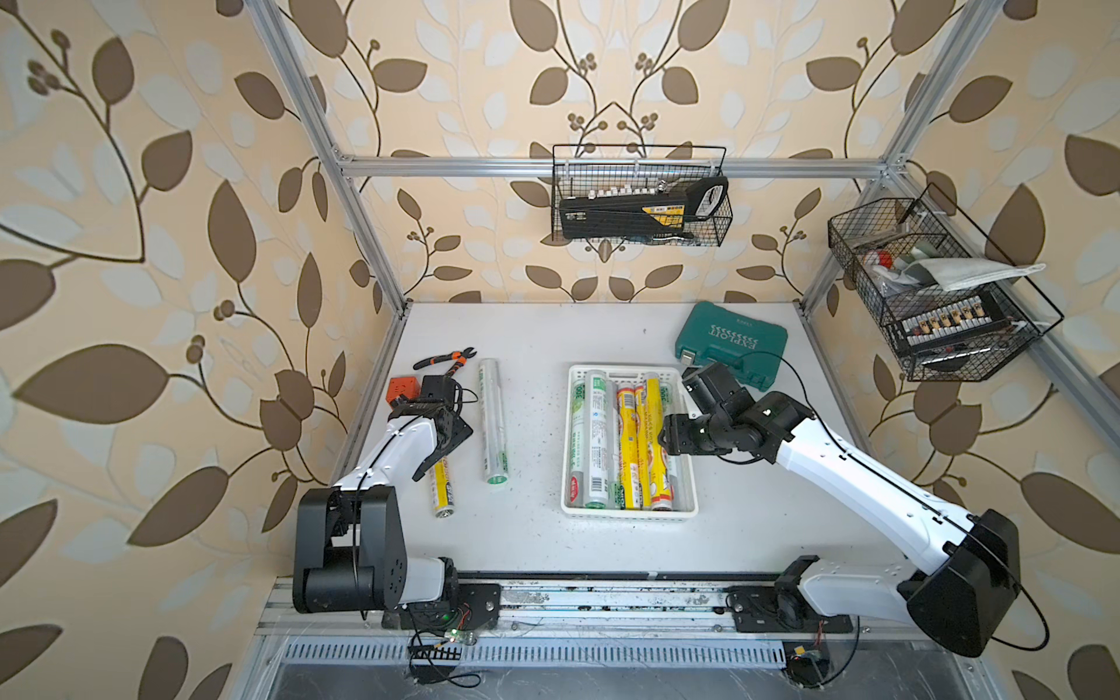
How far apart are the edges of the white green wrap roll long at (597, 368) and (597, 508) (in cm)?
30.3
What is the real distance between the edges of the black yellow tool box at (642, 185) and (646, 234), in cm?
9.5
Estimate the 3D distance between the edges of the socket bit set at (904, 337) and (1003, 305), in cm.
12.8
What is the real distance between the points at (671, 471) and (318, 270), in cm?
84.5
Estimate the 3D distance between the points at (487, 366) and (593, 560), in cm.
49.6
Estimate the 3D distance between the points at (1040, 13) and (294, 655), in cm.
155.2
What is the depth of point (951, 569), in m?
0.391
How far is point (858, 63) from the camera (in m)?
0.799
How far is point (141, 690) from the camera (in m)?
0.546
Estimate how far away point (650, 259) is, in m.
1.140
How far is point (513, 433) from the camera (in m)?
0.971
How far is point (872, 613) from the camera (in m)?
0.541
